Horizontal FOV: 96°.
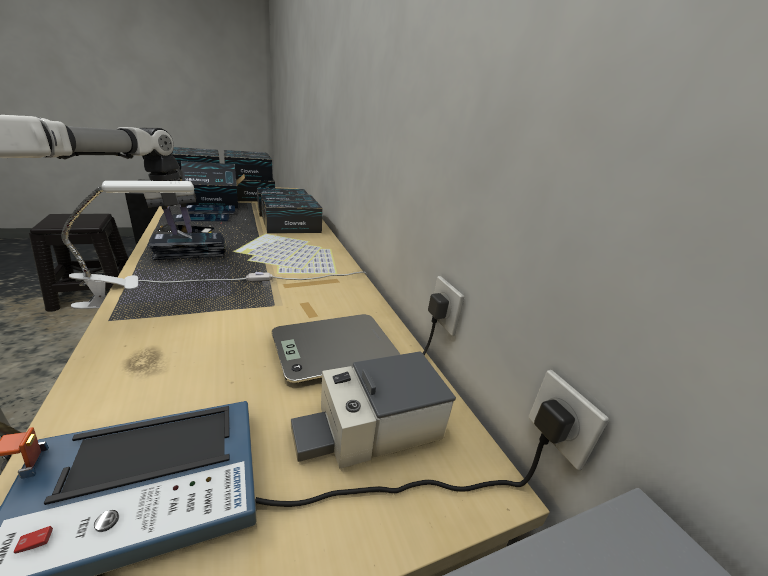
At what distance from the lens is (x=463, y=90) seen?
56.3cm

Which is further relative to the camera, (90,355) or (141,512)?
(90,355)

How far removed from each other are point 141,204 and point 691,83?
3002 mm

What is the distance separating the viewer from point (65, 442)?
42.1 centimetres

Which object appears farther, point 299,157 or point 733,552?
point 299,157

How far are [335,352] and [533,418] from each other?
35.1 cm

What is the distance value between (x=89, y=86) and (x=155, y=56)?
0.506 m

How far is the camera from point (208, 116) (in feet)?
9.270

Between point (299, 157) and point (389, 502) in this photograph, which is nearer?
point (389, 502)

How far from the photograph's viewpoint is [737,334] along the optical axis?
0.894 ft

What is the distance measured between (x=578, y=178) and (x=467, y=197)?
0.205m

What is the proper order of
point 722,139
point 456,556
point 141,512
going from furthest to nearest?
point 456,556
point 141,512
point 722,139

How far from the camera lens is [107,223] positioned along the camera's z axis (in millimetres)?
2016

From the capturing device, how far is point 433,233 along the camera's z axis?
0.682m

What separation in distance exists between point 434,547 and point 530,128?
0.515 m

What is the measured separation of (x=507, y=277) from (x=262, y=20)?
3.188m

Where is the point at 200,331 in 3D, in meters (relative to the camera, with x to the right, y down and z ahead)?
(-0.367, 0.087, 0.694)

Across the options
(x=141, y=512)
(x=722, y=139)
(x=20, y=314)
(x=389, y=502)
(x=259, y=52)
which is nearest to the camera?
(x=722, y=139)

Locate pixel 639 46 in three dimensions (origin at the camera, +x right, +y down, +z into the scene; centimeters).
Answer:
(23.6, -22.3, 32.1)

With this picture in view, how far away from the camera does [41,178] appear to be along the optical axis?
8.587 ft

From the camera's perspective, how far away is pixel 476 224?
558 mm

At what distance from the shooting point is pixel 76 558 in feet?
1.053

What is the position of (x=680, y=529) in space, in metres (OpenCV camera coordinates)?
(0.261, 0.212, 0.305)
